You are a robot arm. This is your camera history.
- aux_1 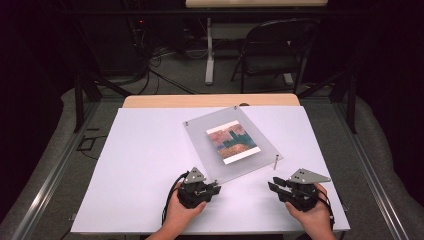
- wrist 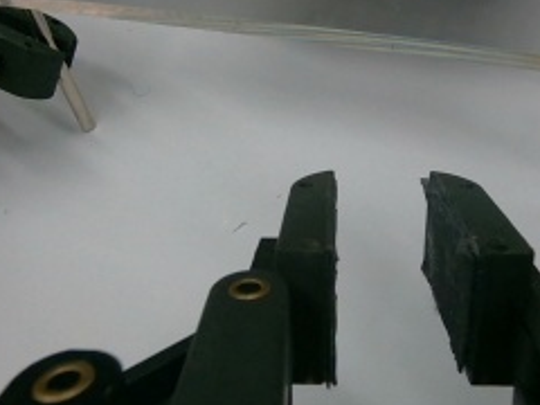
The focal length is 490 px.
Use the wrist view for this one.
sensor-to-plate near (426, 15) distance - 5.4 inches
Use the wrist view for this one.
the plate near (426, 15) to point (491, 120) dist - 3.0 inches
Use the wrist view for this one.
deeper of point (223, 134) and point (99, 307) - Point (223, 134)
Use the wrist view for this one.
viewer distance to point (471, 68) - 8.5 inches
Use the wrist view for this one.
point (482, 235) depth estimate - 2.8 inches
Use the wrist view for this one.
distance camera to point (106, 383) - 2.4 inches
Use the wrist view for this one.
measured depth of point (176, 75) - 9.7 inches
